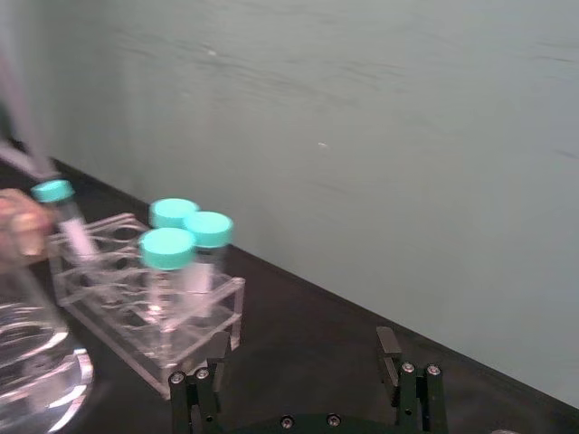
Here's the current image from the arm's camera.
Input: Need depth of the surface at [542, 382] from the camera.
Output: 70.6 centimeters
Input: Which is further into the scene, the surface at [306, 50] or the surface at [66, 180]?
Output: The surface at [306, 50]
Input: What's the distance from my viewpoint to the surface at [505, 228]?
Output: 63.0 centimeters
Input: How far into the scene is the surface at [431, 134], counting from the camera?
Output: 64.0 centimeters
